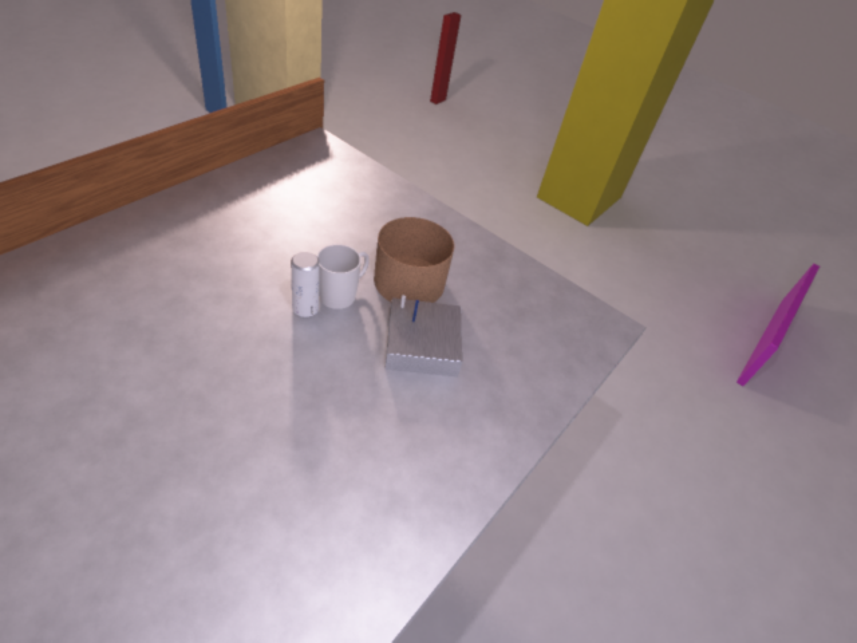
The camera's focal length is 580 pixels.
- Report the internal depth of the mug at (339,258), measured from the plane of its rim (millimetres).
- ~97 millimeters
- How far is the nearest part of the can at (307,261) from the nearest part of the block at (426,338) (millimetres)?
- ~146 millimeters
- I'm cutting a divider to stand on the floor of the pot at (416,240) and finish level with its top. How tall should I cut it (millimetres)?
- ~110 millimeters
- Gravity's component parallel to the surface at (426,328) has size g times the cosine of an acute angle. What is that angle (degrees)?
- ~90°
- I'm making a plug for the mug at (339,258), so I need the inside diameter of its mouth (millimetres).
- ~82 millimeters
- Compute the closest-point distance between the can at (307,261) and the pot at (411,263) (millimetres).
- ~134 millimeters
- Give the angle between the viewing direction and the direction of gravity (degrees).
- ~44°
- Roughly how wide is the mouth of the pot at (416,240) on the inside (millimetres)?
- ~157 millimeters
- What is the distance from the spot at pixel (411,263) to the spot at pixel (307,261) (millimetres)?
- ~301 millimeters
